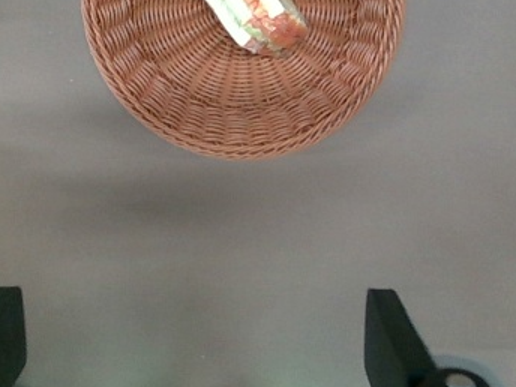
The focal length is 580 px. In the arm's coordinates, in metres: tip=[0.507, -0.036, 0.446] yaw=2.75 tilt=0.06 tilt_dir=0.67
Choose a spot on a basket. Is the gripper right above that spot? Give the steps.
Basket: at (135, 44)
Going straight down, the gripper lands at: (240, 69)
Gap right in the picture ≈ -0.103 m
Gap up in the picture ≈ 0.028 m
Picture right, in the arm's axes = (cos(yaw), sin(yaw)) = (cos(2.75), sin(2.75)) = (-0.924, 0.382)
Picture up, in the arm's axes = (-sin(yaw), cos(yaw)) = (-0.382, -0.924)
Move = gap right × picture right + gap up × picture up = -0.103 × (-0.924, 0.382) + 0.028 × (-0.382, -0.924) = (0.084, -0.065) m
Target = tip + move = (0.507, -0.036) + (0.084, -0.065) = (0.591, -0.101) m
Distance to move = √(0.084² + (-0.065)²) = 0.106 m
Lined up (within 0.02 m)? 0.106 ≥ 0.02, so no
